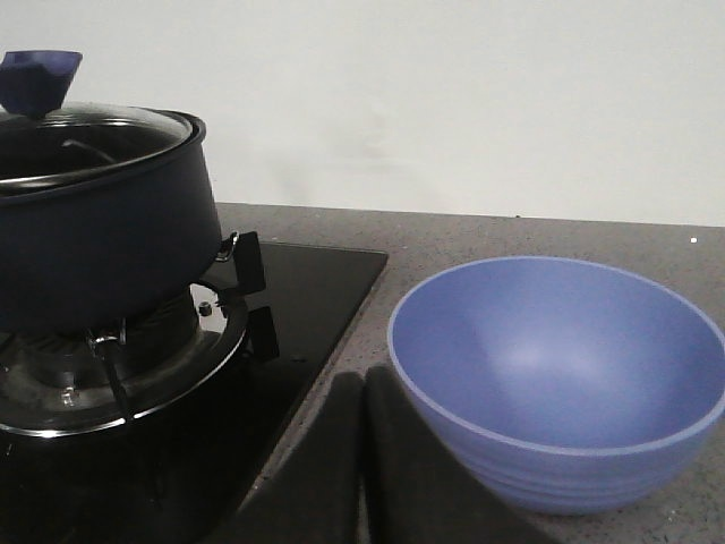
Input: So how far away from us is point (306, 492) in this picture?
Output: 7.1 centimetres.
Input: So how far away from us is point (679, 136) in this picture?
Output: 49.1 centimetres.
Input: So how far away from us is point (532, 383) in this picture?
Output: 31.8 centimetres.
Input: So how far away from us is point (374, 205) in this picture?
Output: 60.7 centimetres.
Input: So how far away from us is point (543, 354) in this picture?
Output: 32.4 centimetres.
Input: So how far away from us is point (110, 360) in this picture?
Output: 30.1 centimetres.
